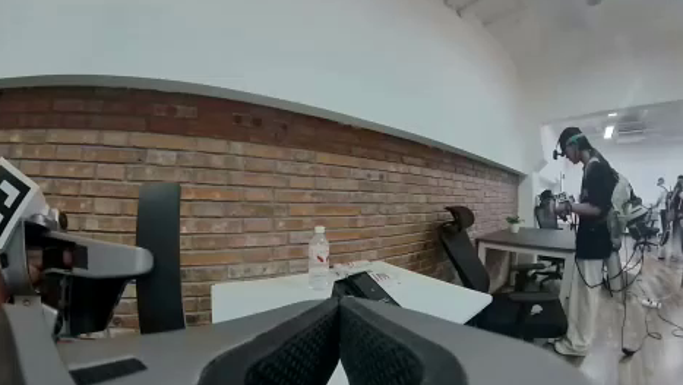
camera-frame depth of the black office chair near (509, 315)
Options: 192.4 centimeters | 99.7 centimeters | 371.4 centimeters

99.7 centimeters

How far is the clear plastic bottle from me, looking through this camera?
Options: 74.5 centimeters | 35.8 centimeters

74.5 centimeters

